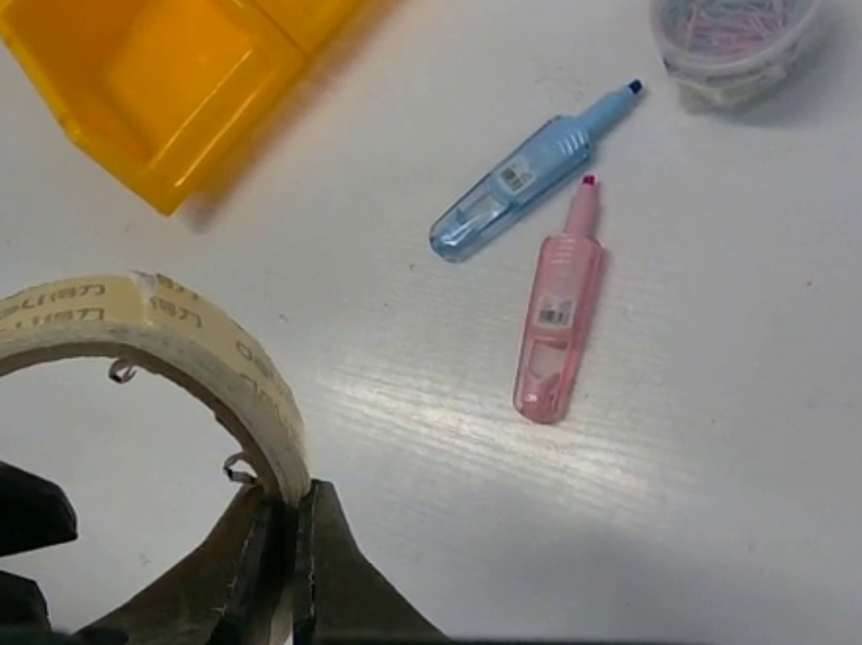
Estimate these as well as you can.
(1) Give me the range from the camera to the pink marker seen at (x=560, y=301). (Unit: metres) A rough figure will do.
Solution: 0.34 metres
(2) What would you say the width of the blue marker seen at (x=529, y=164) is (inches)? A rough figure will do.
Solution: 1 inch
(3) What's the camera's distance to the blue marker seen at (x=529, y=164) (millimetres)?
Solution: 355 millimetres
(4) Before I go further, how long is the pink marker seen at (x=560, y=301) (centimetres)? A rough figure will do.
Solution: 11 centimetres
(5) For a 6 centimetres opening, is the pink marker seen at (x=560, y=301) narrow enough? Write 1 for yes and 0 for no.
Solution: 1
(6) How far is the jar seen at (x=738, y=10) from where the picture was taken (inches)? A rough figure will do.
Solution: 12 inches
